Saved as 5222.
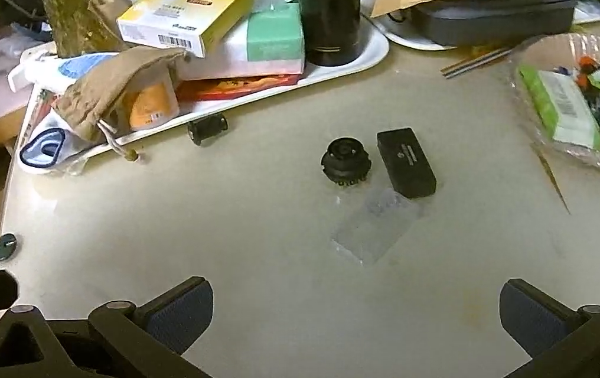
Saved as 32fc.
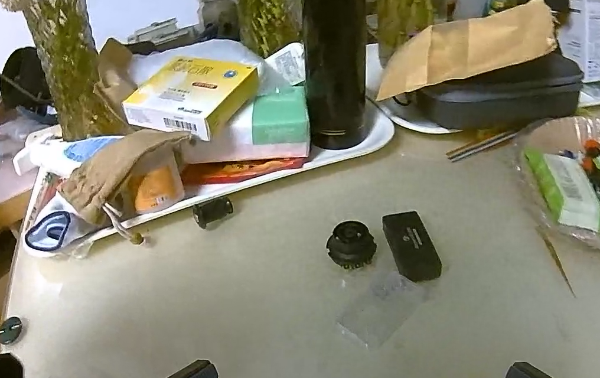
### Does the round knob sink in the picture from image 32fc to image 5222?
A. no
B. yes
A

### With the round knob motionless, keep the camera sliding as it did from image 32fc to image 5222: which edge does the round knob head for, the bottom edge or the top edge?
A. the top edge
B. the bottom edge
A

